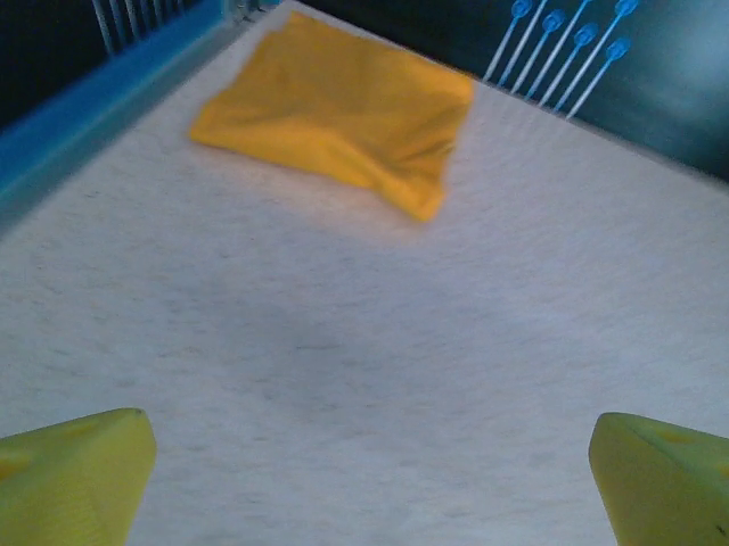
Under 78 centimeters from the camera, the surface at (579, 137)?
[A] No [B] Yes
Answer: B
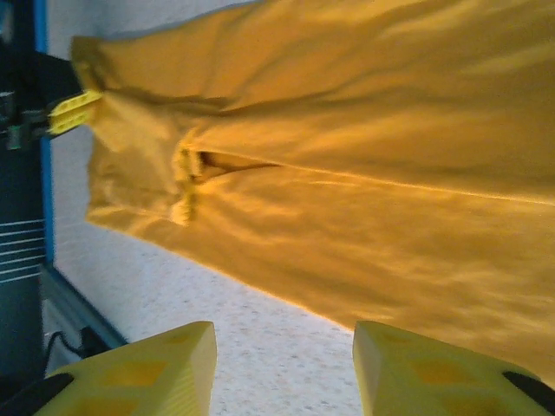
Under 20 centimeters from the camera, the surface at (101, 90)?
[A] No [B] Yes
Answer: A
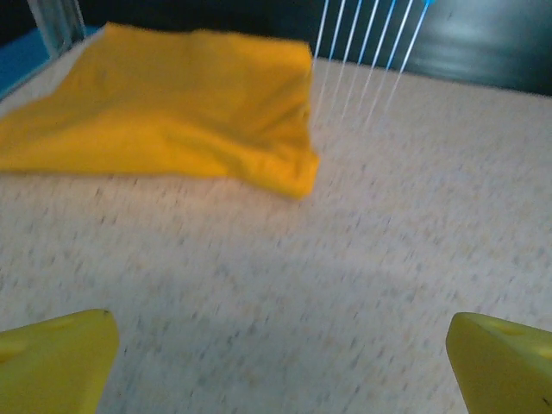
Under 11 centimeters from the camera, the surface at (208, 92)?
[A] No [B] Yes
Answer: A
